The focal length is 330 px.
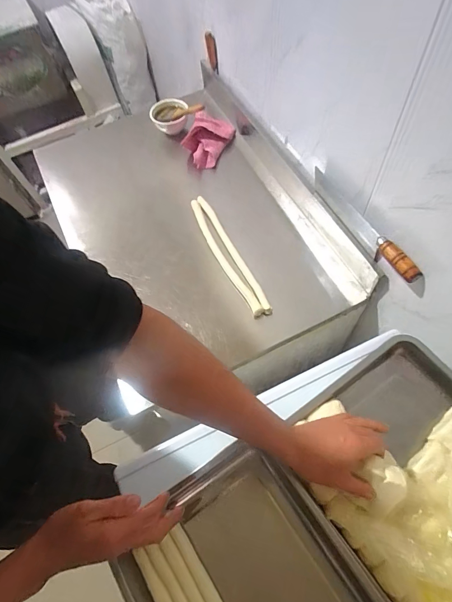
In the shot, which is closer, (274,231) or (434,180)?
(434,180)

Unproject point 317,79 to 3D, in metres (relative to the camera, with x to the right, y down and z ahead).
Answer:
(0.246, -0.574, 0.947)

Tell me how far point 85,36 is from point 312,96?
1.28m

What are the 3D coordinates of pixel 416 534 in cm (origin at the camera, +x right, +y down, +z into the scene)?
(25.5, 31.2, 39.5)

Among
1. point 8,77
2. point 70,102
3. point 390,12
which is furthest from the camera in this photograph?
point 70,102

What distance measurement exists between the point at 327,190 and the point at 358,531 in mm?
683

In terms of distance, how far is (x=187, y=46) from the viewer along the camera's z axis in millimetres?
1251

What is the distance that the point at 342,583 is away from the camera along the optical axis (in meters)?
0.42

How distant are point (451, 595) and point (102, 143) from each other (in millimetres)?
2155

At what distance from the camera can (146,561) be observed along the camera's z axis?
0.46 meters

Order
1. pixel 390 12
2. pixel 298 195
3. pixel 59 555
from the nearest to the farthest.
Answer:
pixel 59 555 → pixel 390 12 → pixel 298 195

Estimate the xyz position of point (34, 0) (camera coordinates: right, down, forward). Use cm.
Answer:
(-81.7, -127.6, 167.3)

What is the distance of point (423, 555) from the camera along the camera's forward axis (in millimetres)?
361

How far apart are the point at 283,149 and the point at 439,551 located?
90.3 cm

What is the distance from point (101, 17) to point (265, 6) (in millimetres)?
1177

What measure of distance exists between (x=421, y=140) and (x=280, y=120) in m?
0.70

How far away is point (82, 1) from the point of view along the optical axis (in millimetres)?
1646

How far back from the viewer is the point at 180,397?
401 mm

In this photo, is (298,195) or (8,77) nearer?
(298,195)

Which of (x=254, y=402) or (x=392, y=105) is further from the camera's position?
(x=392, y=105)

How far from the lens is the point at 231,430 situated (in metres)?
0.42

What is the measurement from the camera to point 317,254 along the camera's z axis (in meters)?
0.88

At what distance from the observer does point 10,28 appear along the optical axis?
1555mm
